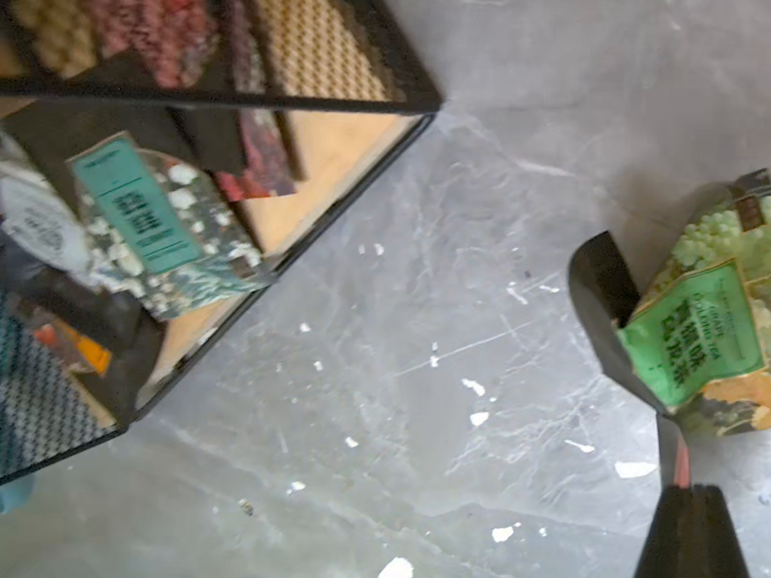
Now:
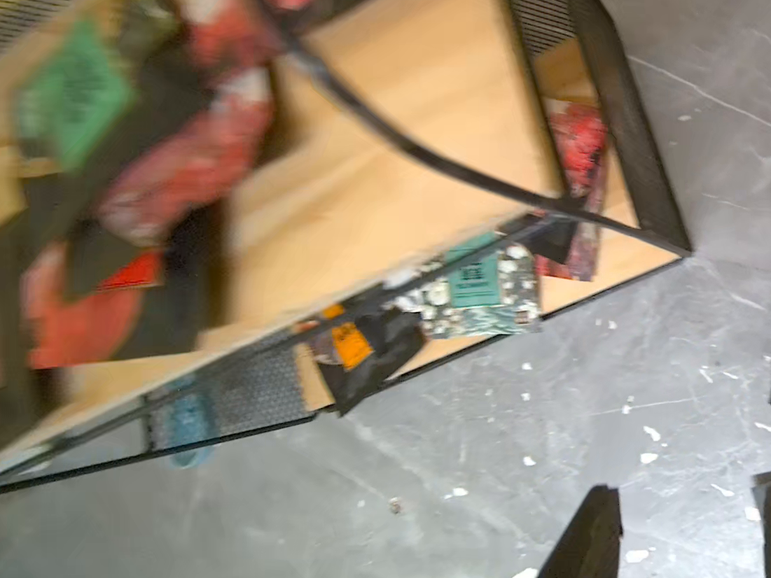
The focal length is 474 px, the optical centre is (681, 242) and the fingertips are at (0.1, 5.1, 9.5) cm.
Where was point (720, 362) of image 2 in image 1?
[531, 272]
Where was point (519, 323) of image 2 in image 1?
[244, 276]
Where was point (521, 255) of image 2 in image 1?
[190, 176]
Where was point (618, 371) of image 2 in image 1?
[407, 312]
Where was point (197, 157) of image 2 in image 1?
out of view
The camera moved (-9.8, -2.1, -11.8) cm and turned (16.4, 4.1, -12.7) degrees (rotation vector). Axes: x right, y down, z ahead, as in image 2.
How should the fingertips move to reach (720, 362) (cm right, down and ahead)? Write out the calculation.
In image 1: (531, 272)
Lens distortion: small
Without the rotation = (531, 272) rotated by (-16.4, -4.1, 12.7) degrees = (465, 375)
Disparity in x = 465 - 720 = -255 px
Pixels from centre = 465 - 681 = -216 px
Depth = (focal length * move right - pixels from centre * move ahead) / disparity = (474 * (-9.8) - (-216) * (-11.8)) / (-255) = (-4645.2 - 2548.8) / (-255) = -7194 / (-255) = 28.2 cm
Right of the camera: about 2.3 cm
Down from the camera: about 6.7 cm
From the fingertips = (right, down, depth) - fingertips = (2.3, 6.7, 28.2) - (0.1, 5.1, 9.5) = (2.2, 1.6, 18.7) cm
Is that point where the fingertips would close? no
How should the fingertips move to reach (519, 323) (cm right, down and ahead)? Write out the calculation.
In image 1: (244, 276)
Lens distortion: small
Without the rotation = (244, 276) rotated by (-16.4, -4.1, 12.7) degrees = (148, 310)
Disparity in x = 148 - 519 = -371 px
Pixels from centre = 148 - 681 = -533 px
Depth = (focal length * move right - pixels from centre * move ahead) / disparity = (474 * (-9.8) - (-533) * (-11.8)) / (-371) = (-4645.2 - 6289.4) / (-371) = -10934.6 / (-371) = 29.5 cm
Right of the camera: about -10.1 cm
Down from the camera: about 4.7 cm
From the fingertips = (right, down, depth) - fingertips = (-10.1, 4.7, 29.5) - (0.1, 5.1, 9.5) = (-10.2, -0.4, 20.0) cm
Is that point where the fingertips would close? no
